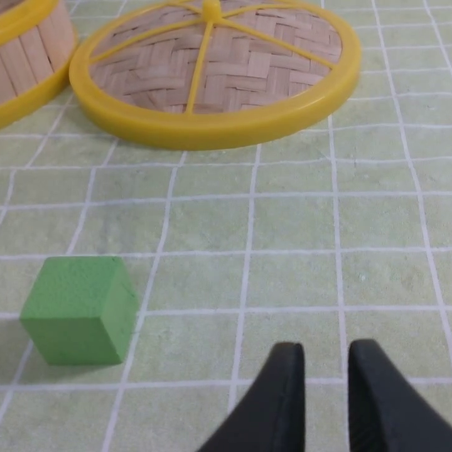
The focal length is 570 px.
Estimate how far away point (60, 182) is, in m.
0.359
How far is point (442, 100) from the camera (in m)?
0.425
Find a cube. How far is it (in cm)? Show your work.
Pixel: (76, 307)
Edge pixels: (21, 311), (137, 311)
Apparent size = 137 − 21 = 116 px
True size ≈ 5.2 cm
Distance = focal length × true size ÷ apparent size = 570 × 5.2 ÷ 116 = 25.6 cm
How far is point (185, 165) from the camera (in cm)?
36.9
